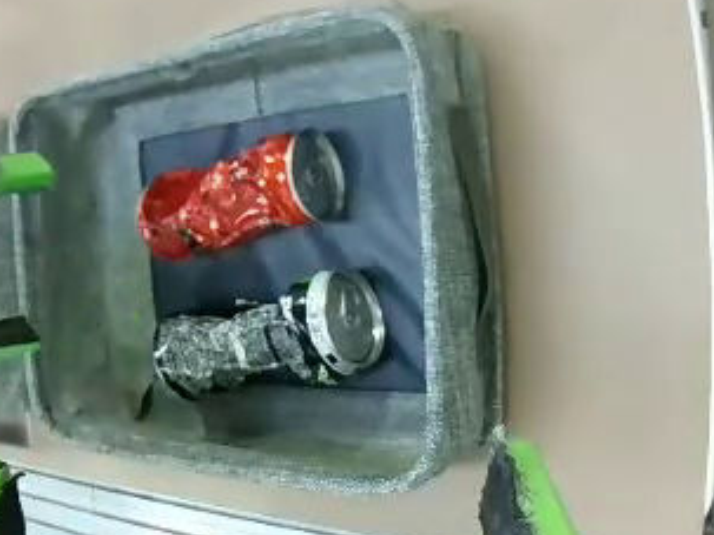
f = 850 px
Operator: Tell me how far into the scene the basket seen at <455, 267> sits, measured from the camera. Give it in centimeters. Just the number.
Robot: 39
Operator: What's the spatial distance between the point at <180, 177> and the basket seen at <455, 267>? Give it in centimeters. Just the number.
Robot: 20
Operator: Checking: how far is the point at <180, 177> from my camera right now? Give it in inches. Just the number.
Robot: 20
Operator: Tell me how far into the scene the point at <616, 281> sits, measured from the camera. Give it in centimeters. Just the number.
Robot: 41
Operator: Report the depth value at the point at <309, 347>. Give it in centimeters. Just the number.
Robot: 44
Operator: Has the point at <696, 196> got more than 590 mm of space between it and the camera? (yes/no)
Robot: no
